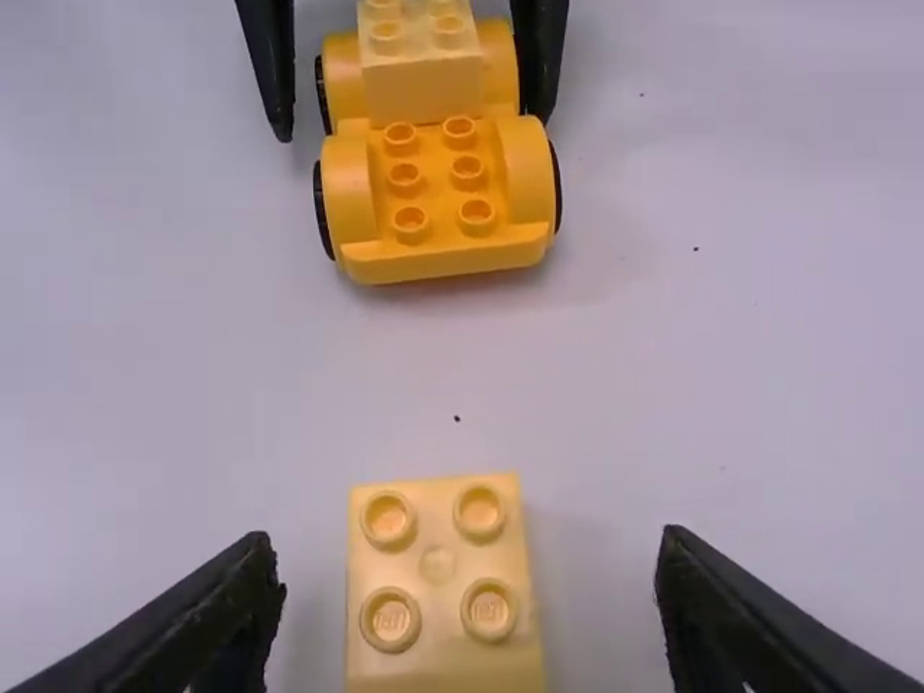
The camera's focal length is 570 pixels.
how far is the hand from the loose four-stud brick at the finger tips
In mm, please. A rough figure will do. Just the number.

5

